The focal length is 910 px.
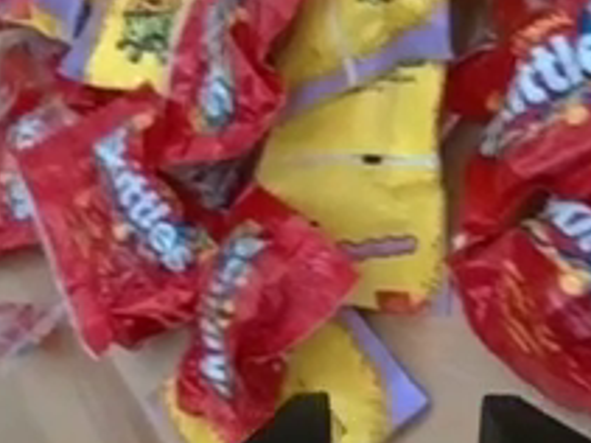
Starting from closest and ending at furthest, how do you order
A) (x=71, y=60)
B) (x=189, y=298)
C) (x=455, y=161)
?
(x=455, y=161) < (x=189, y=298) < (x=71, y=60)

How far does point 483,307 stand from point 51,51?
26.2 cm

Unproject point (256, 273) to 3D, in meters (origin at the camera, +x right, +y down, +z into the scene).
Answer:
(-0.011, 0.016, 0.270)

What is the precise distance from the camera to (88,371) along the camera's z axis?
1.179ft

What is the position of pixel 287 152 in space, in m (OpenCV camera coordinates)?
(-0.002, -0.021, 0.289)

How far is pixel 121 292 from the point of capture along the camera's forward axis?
12.56 inches

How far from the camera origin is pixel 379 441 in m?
0.261

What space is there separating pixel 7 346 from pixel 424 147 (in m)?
0.199

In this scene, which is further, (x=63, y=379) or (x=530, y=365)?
(x=63, y=379)

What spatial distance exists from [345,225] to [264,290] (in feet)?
0.106

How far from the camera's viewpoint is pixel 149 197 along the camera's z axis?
303 millimetres

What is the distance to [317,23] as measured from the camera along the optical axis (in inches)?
10.84

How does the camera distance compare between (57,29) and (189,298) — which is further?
(57,29)

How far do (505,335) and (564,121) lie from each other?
5.7 centimetres

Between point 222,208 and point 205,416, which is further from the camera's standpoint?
point 222,208

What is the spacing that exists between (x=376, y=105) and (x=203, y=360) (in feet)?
0.318

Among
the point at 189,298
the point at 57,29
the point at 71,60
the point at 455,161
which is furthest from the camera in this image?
the point at 57,29

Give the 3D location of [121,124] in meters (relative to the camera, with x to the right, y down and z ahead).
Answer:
(-0.059, -0.033, 0.316)

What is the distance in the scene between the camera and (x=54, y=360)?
37.6 centimetres

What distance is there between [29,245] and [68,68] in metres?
0.094

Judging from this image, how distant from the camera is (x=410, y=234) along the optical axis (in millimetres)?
271

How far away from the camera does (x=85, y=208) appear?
32.4 centimetres

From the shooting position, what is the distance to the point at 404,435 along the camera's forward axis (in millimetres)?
262
